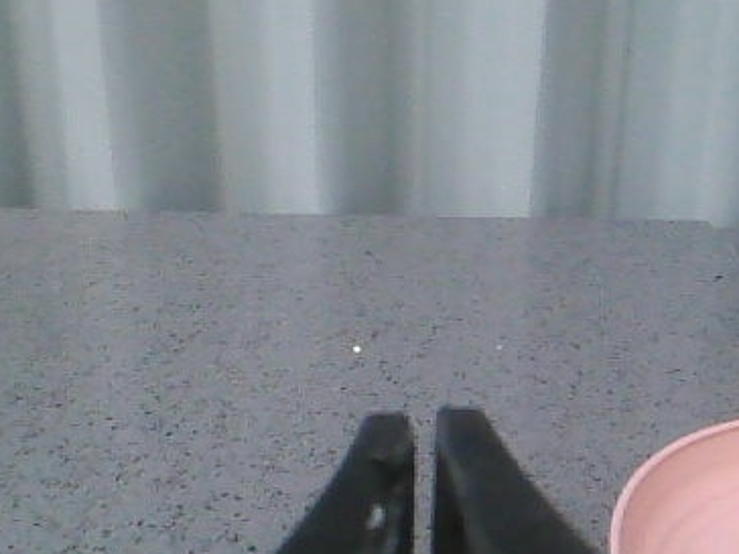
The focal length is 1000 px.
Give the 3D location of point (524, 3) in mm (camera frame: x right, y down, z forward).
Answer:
(100, -176, 635)

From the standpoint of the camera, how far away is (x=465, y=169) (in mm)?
697

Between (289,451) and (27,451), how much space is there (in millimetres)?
107

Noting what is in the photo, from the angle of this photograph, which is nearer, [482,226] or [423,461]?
[423,461]

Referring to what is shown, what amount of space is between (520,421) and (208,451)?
0.136 meters

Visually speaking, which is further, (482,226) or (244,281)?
(482,226)

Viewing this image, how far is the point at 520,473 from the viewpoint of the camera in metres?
0.096

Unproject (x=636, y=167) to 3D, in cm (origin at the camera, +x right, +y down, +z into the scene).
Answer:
(18.9, -7.7, 69.7)

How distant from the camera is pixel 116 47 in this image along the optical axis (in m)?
0.669

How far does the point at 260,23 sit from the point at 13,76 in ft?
0.587

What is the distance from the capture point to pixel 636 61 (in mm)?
670

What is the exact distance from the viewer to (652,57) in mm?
663

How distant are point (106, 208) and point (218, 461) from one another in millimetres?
338

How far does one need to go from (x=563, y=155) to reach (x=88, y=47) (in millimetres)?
325

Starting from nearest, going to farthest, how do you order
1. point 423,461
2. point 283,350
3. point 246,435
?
point 423,461
point 246,435
point 283,350

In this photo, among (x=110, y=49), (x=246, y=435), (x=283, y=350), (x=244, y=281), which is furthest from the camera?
(x=110, y=49)

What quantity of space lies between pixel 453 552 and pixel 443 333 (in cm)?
43.5

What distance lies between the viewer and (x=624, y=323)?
53.6cm

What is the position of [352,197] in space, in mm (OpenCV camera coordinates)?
(-12, -56, 709)

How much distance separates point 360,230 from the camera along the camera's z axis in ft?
2.203

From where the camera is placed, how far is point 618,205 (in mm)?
710

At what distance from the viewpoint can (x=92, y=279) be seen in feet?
1.947

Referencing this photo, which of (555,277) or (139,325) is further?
(555,277)
